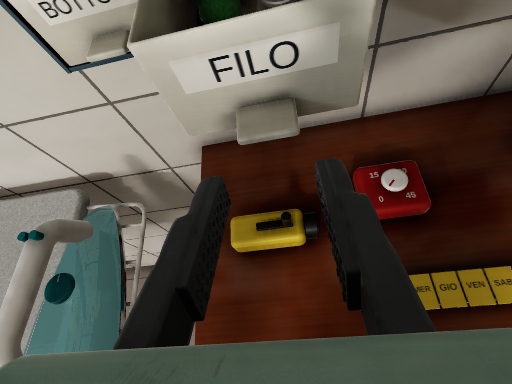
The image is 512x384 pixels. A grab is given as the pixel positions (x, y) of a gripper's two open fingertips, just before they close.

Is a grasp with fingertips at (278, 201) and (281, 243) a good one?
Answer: Yes

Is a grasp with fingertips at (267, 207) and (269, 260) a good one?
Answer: Yes

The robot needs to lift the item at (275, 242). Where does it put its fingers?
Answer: [[265, 208], [273, 257]]

